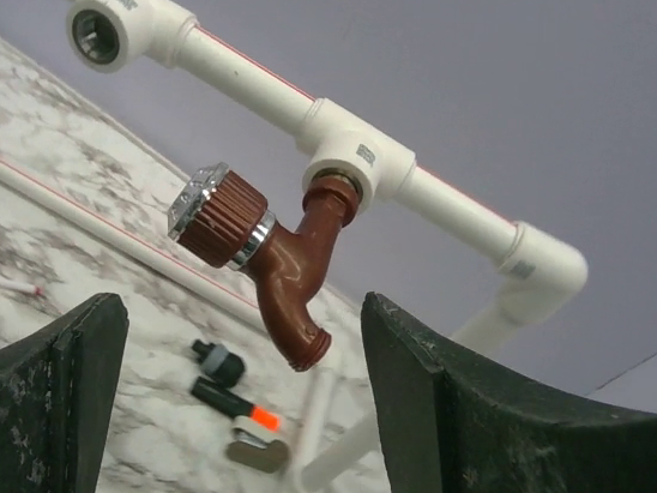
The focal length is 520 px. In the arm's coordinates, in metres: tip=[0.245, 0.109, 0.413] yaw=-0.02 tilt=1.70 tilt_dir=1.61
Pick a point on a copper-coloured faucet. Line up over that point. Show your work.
Copper-coloured faucet: at (278, 260)
Going straight down, the gripper lands: below the image
Error right in the image ≈ 0.024 m
Error up in the image ≈ 0.051 m
Image right, in the arm's axes = (cos(yaw), sin(yaw)) = (cos(-0.02), sin(-0.02)) = (1.000, -0.020)
Image up, in the arm's axes = (-sin(yaw), cos(yaw)) = (0.020, 1.000)
Move = error right × image right + error up × image up = 0.024 × (1.000, -0.020) + 0.051 × (0.020, 1.000) = (0.025, 0.051) m
New position = tip + move = (0.245, 0.109) + (0.025, 0.051) = (0.270, 0.160) m
Length of the move = √(0.025² + 0.051²) = 0.057 m
Lined up already (within 0.02 m)? 0.057 ≥ 0.02, so no
